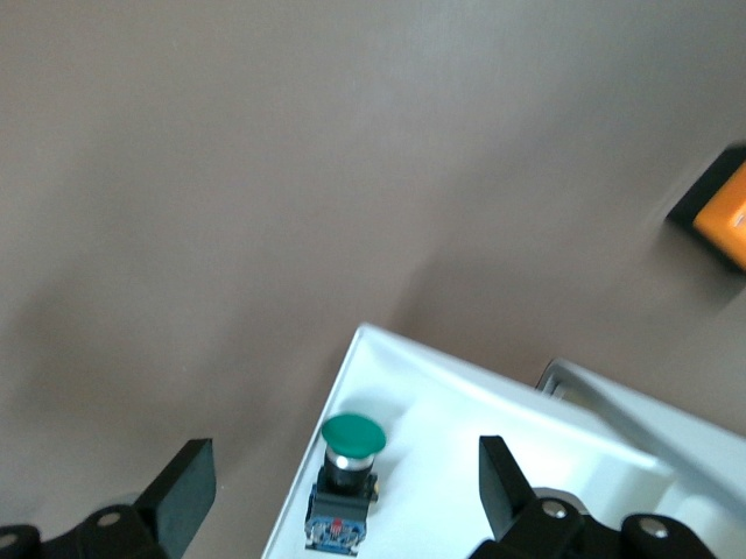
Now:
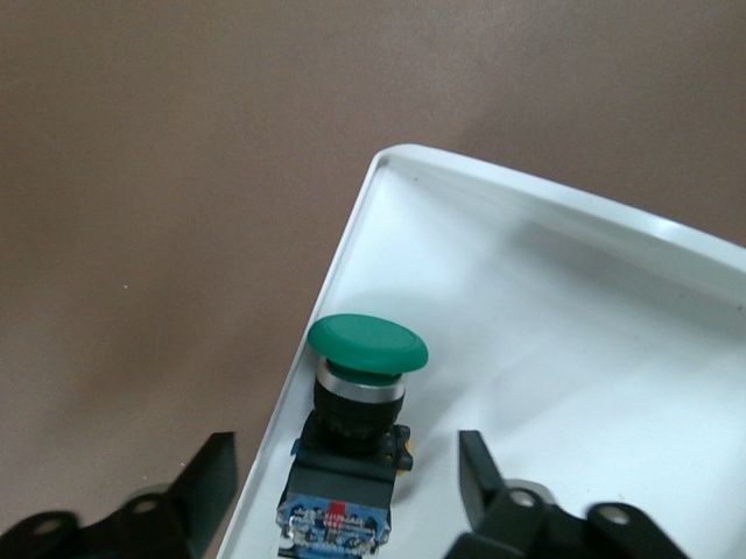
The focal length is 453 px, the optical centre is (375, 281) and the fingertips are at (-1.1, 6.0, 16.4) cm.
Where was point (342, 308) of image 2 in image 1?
[339, 410]
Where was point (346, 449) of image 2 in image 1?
[342, 491]
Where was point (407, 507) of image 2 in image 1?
[375, 519]
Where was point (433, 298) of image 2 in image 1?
[390, 402]
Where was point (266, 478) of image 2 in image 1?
[294, 506]
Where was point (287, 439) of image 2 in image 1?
[307, 486]
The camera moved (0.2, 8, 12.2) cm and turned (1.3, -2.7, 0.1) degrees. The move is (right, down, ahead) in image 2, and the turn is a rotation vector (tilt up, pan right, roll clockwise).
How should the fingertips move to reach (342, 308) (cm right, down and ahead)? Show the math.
Match in image 1: (339, 410)
Lens distortion: small
Without the rotation = (339, 410) rotated by (-1.3, 2.7, -0.1) degrees = (360, 421)
Parallax in y = 421 - 308 = 113 px
Pixels from centre = 421 - 281 = 140 px
Depth = (focal length * move down - pixels from centre * move ahead) / parallax = (453 * 8 - 140 * 12.2) / 113 = (3624 - 1708) / 113 = 1916 / 113 = 17.0 cm
Right of the camera = (x - centre x) * depth / focal length = (342 - 375) * 17.0 / 453 = -1.2 cm
Down from the camera = (y - centre y) * depth / focal length = (308 - 281) * 17.0 / 453 = 1.0 cm
From the fingertips = (right, down, depth) - fingertips = (-1.2, 1.0, 17.0) - (-1.1, 6.0, 16.4) = (-0.1, -5.0, 0.6) cm
Between the fingers? no
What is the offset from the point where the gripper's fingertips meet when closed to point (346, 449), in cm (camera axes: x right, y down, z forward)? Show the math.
Match in image 1: (342, 491)
Lens distortion: too large to triangulate
Depth: about 13.7 cm
Right of the camera = (x - centre x) * depth / focal length = (346 - 375) * 13.7 / 453 = -0.9 cm
Down from the camera = (y - centre y) * depth / focal length = (449 - 281) * 13.7 / 453 = 5.1 cm
From the fingertips = (right, down, depth) - fingertips = (-0.9, 5.1, 13.7) - (-1.1, 6.0, 16.4) = (0.2, -0.9, -2.7) cm
Between the fingers? maybe
